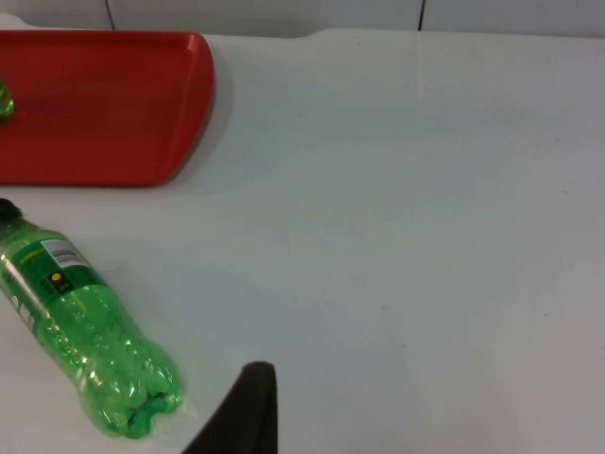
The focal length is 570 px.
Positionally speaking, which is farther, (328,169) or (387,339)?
(328,169)

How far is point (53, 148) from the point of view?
0.579m

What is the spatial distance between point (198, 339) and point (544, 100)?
1.473 ft

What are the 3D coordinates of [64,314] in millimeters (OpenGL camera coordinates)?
(-160, -48, -392)

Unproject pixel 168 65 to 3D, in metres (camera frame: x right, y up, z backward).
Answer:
(-0.154, 0.206, -0.671)

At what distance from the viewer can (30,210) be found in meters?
0.531

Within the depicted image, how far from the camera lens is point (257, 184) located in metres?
0.550

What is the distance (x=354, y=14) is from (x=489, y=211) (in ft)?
1.085

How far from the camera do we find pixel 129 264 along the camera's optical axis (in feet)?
1.607

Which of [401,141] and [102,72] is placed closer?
[401,141]

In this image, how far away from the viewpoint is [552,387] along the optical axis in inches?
16.34

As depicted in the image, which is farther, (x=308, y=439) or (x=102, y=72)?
(x=102, y=72)

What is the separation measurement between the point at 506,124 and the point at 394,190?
0.156 metres

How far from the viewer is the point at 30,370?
428 mm

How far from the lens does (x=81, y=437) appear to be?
1.297ft

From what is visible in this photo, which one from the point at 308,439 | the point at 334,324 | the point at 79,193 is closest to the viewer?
the point at 308,439

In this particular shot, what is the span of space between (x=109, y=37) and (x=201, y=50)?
0.389ft

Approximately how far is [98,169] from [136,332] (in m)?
0.220

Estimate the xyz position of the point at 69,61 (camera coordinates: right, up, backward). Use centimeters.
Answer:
(-27.1, 21.3, -67.9)

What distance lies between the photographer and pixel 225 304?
1.519 ft

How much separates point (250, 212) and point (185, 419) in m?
0.198

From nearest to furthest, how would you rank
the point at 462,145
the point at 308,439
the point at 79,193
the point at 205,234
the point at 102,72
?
1. the point at 308,439
2. the point at 205,234
3. the point at 79,193
4. the point at 462,145
5. the point at 102,72

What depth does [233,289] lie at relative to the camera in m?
0.472
